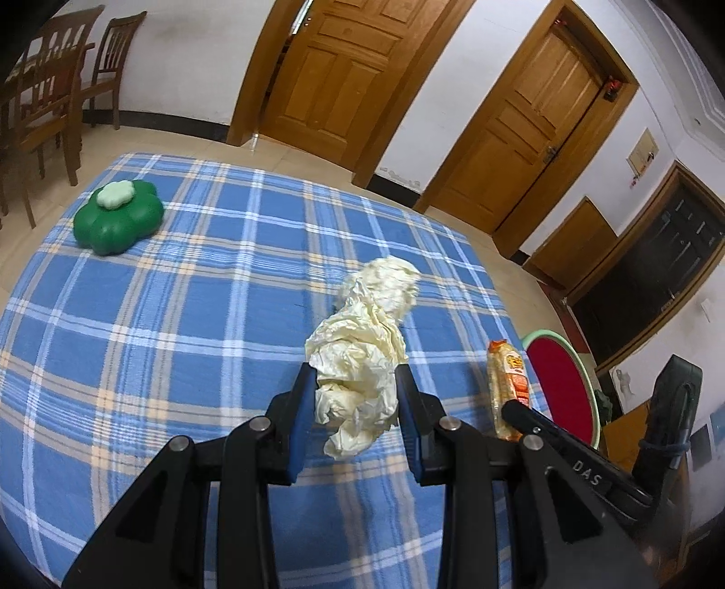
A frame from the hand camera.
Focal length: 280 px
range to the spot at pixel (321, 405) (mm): 109
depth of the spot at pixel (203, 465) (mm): 59
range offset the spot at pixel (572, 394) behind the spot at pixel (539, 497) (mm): 366
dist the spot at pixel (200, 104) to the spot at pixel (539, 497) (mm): 2042
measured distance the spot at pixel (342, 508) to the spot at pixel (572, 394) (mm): 514
